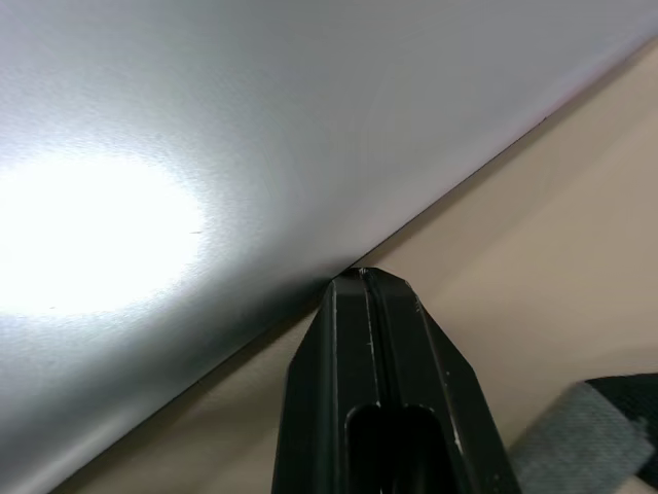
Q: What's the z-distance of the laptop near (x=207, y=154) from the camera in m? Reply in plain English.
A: 0.078 m.
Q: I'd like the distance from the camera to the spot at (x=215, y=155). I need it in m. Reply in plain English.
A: I'd estimate 0.078 m.
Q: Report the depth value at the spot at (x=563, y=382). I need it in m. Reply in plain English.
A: Approximately 0.100 m.
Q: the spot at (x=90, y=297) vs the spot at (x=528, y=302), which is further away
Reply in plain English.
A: I think the spot at (x=528, y=302).
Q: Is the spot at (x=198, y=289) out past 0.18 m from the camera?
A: No
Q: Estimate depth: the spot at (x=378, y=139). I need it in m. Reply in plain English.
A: Around 0.087 m.
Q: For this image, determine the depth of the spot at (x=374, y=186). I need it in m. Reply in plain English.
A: Estimated at 0.090 m.
